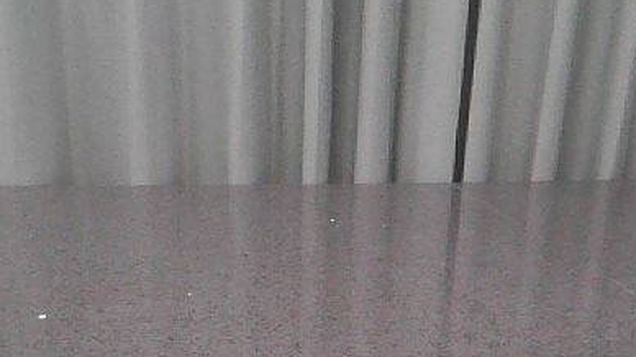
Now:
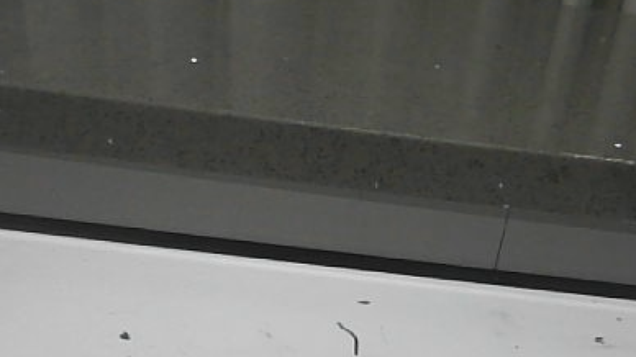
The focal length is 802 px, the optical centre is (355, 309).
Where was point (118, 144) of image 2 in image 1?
out of view
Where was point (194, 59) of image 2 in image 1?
out of view
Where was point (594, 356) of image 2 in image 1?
out of view
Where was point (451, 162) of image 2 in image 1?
out of view
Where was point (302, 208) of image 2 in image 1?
out of view
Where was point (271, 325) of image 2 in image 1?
out of view
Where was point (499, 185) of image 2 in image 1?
out of view
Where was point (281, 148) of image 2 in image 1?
out of view
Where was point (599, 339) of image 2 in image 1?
out of view
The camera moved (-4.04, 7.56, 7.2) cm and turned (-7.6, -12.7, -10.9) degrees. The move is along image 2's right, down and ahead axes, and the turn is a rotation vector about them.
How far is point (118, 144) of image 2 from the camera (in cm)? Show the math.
Match in image 1: out of view, so can't triangulate
Depth by eye ≈ 50.3 cm
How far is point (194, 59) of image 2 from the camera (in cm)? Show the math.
Match in image 1: out of view, so can't triangulate
Depth by eye ≈ 58.7 cm
